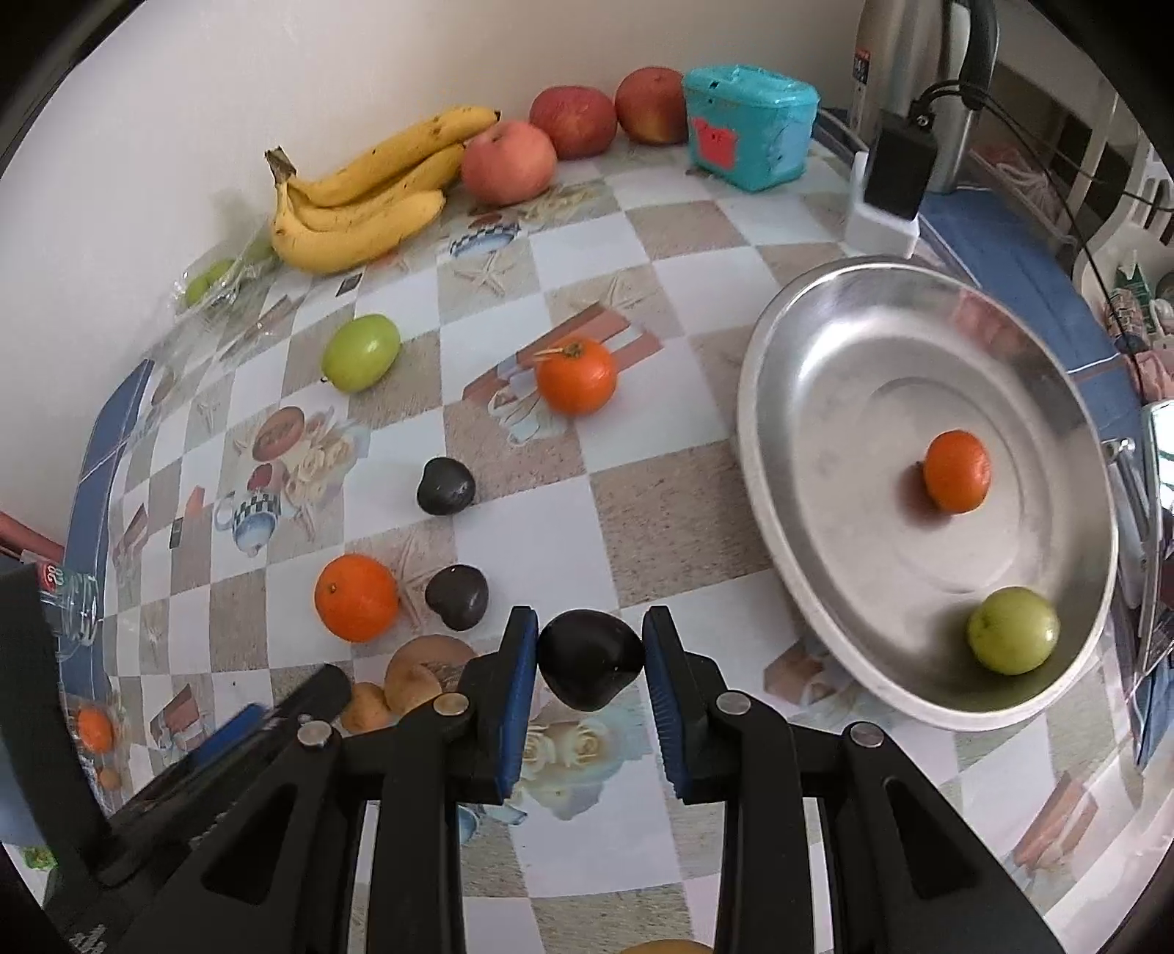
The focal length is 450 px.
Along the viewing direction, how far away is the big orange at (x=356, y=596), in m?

Roughly 0.169 meters from the viewpoint.

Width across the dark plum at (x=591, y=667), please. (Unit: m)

Close to 0.028 meters.

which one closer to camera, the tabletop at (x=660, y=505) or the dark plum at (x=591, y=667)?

The dark plum.

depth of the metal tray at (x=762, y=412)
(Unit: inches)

Approximately 6.6 inches.

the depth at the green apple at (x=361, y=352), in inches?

Roughly 8.6 inches.

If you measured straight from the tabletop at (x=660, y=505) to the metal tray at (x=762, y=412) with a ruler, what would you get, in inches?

Somewhere around 2.3 inches.

